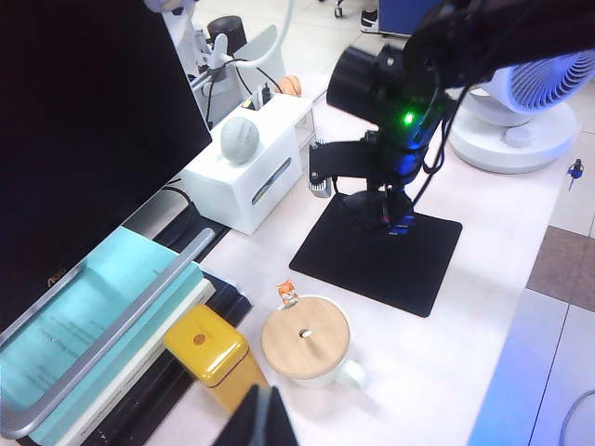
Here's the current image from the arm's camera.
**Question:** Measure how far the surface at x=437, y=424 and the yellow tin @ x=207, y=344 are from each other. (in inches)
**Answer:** 10.7 in.

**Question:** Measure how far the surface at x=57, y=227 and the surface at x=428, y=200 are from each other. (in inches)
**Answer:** 21.1 in.

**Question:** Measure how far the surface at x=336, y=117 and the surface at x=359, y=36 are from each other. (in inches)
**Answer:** 85.3 in.

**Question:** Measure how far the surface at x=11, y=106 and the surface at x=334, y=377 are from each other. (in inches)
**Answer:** 16.5 in.

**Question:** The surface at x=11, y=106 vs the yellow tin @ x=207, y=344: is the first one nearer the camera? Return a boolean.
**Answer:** True

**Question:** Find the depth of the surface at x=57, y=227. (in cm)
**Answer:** 44.4 cm.

